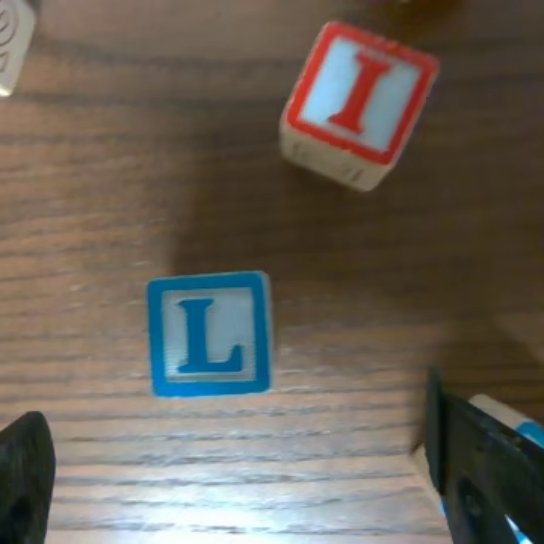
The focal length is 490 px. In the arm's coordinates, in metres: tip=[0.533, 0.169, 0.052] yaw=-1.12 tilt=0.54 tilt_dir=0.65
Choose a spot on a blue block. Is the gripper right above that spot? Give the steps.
Blue block: at (210, 324)
Where the gripper would land: (249, 402)
Gap right in the image ~ -0.007 m
Gap up in the image ~ 0.024 m
Image right, in the arm's axes = (cos(yaw), sin(yaw)) = (cos(-1.12), sin(-1.12)) = (0.436, -0.900)
Image up, in the arm's axes = (-sin(yaw), cos(yaw)) = (0.900, 0.436)
Move = gap right * image right + gap up * image up = -0.007 * (0.436, -0.900) + 0.024 * (0.900, 0.436) = (0.019, 0.017) m
New position = tip + move = (0.533, 0.169) + (0.019, 0.017) = (0.552, 0.186) m
Distance to move = sqrt(0.019**2 + 0.017**2) = 0.025 m
Lined up (within 0.02 m)? 0.025 >= 0.02, so no
